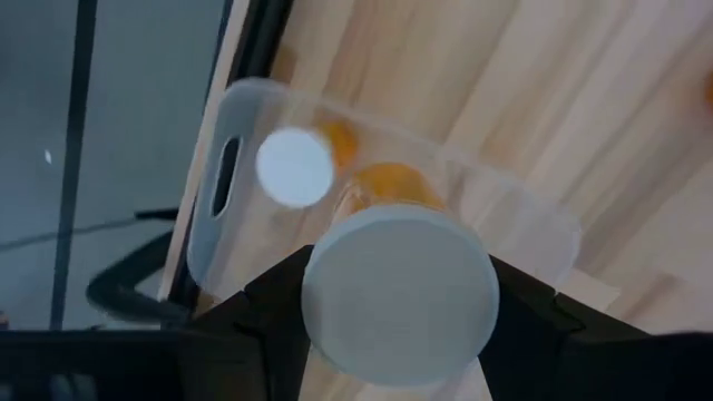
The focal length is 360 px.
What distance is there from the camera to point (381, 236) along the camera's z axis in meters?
0.07

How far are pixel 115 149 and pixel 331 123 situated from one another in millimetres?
1472

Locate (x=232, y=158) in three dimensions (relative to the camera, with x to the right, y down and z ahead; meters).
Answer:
(-0.078, -0.028, 0.221)

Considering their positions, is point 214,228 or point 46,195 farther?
point 46,195

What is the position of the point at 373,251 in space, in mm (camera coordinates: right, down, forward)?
(3, 10, 75)

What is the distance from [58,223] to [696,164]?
6.866 feet

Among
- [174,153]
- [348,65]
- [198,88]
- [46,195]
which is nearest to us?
[348,65]

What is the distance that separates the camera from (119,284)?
0.33 meters

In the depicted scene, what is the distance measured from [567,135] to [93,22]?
1.55 metres

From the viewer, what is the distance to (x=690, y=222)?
0.23m

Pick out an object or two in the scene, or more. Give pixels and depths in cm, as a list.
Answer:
- white cap [402, 295]: 7.7 cm

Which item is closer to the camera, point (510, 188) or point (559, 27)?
point (559, 27)

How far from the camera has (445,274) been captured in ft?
0.25

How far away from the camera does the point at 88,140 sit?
55.30 inches

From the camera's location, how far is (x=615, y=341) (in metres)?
0.05

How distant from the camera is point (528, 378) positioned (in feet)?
0.22

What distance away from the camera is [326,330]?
80 mm

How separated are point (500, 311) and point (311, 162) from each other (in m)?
0.14
